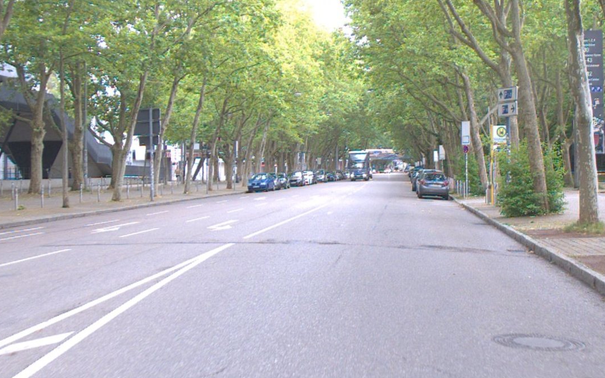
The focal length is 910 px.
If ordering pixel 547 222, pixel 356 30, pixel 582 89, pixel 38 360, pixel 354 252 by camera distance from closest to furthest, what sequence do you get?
pixel 38 360, pixel 354 252, pixel 582 89, pixel 547 222, pixel 356 30

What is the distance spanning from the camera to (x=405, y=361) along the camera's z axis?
24.2ft

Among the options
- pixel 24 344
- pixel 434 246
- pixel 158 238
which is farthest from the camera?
pixel 158 238

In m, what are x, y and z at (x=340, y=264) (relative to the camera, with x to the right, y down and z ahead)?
(0.59, 1.12, 14.23)

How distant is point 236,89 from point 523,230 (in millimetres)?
44147

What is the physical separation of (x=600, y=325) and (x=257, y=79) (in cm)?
5921

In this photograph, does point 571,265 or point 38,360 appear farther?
point 571,265

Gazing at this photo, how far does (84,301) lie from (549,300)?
18.1ft

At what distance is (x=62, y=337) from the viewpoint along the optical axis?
810cm

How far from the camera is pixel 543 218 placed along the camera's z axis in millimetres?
26873

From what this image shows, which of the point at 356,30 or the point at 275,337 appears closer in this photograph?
the point at 275,337

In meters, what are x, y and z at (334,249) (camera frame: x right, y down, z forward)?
(0.59, 1.04, 16.66)

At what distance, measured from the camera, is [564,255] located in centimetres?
1580

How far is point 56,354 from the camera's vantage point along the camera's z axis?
736 centimetres

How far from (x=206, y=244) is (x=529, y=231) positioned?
8.67 metres

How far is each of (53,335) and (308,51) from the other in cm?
6754

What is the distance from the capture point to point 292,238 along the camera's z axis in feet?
62.9

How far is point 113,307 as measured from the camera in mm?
9836

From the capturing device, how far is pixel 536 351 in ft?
25.9

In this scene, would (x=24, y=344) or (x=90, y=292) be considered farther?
(x=90, y=292)

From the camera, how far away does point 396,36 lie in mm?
49604

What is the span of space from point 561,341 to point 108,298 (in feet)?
16.8

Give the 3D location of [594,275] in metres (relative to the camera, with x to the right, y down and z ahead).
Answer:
(4.21, 1.19, 13.11)
